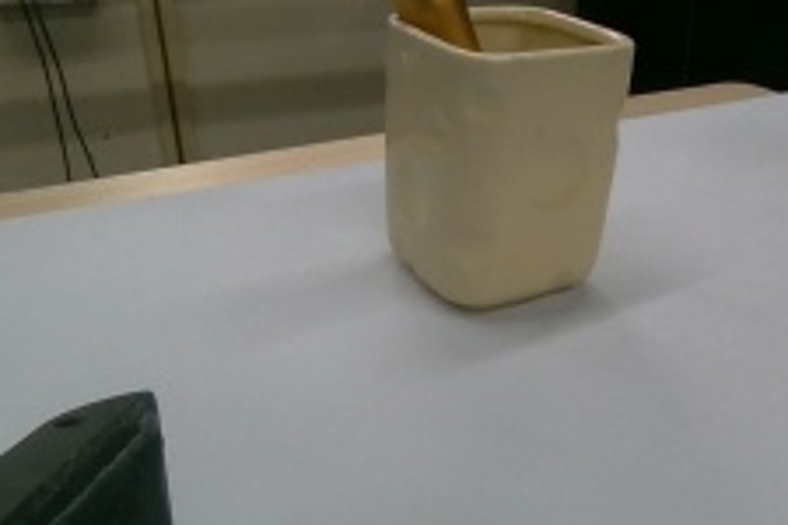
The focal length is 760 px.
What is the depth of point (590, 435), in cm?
26.9
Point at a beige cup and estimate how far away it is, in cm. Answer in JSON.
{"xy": [502, 152], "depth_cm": 28.6}
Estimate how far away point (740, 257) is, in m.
0.39
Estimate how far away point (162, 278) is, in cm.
34.9
